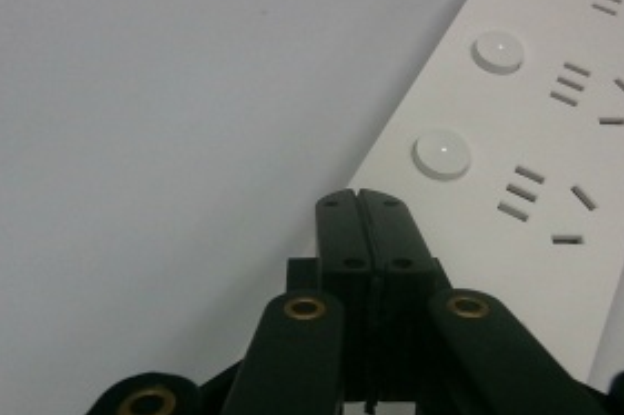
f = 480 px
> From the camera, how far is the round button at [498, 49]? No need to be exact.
Estimated at 5 in.
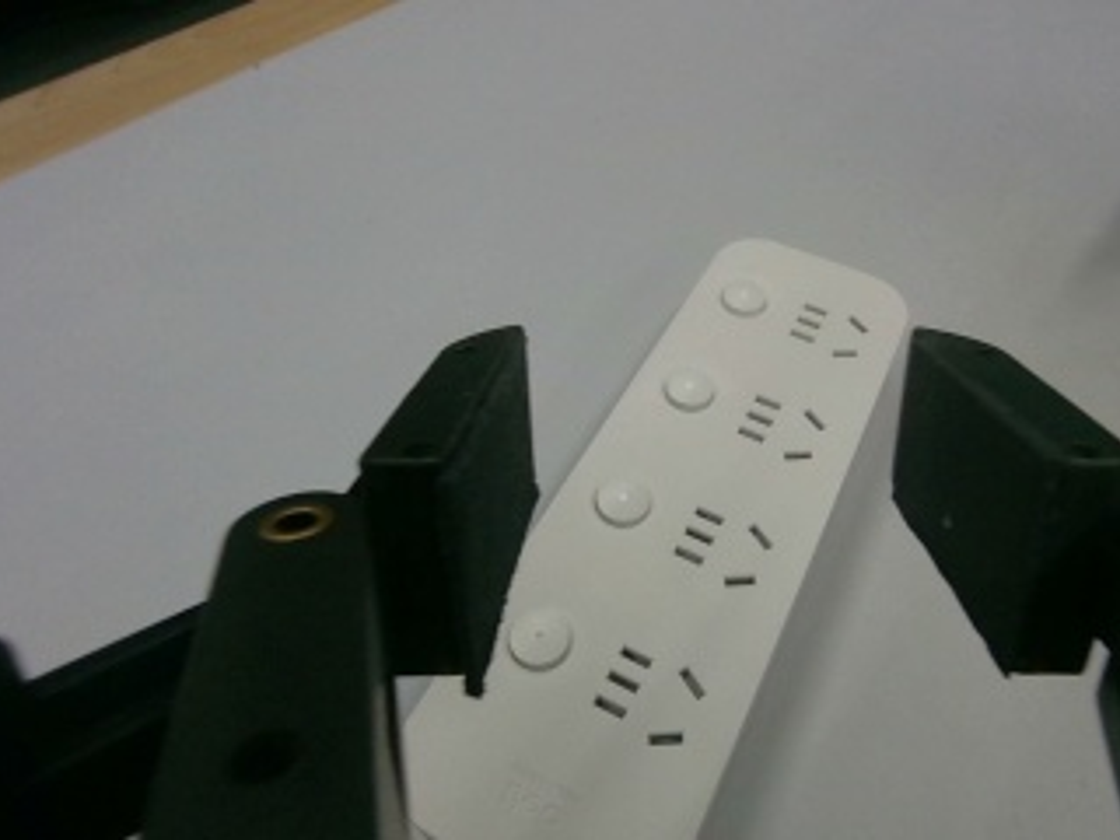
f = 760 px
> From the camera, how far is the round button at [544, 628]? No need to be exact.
Estimated at 7 in.
